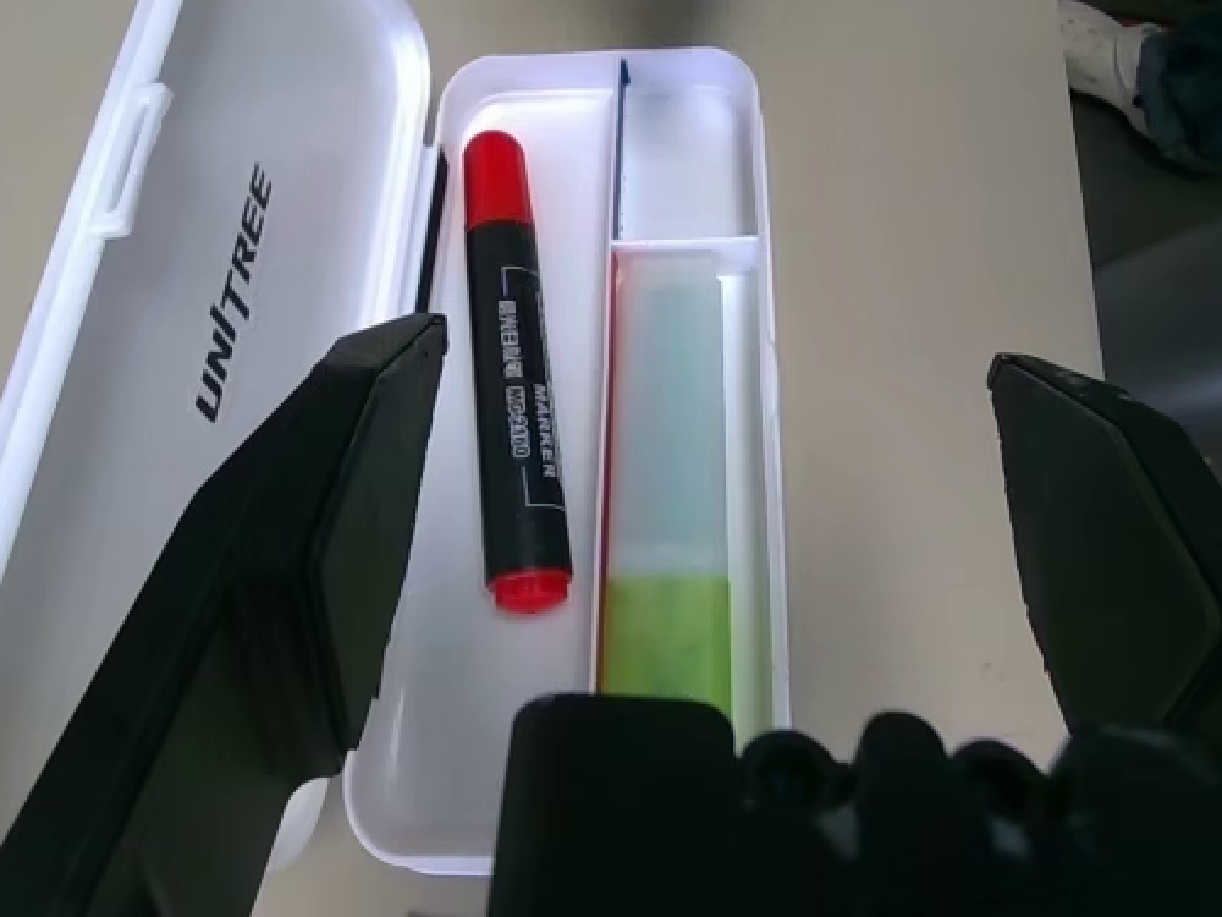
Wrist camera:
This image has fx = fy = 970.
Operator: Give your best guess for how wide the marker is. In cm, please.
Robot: around 1.7 cm
